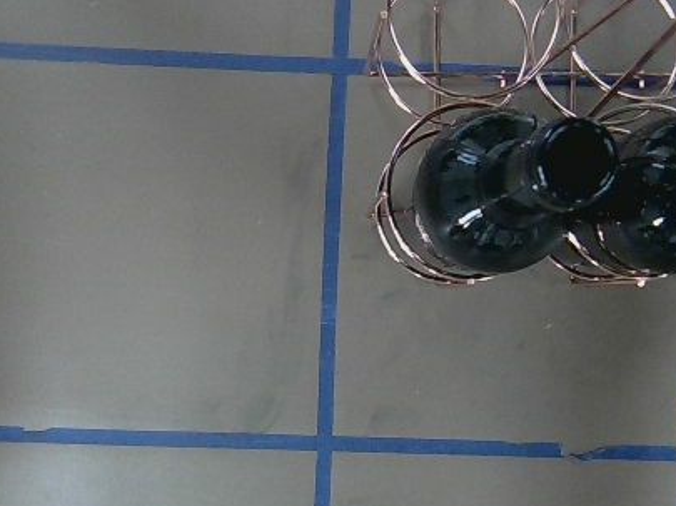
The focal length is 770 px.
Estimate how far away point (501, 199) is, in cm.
31.1
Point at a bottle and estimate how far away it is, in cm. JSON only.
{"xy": [501, 181], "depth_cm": 30.3}
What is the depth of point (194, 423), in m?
0.489
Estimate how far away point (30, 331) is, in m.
0.483
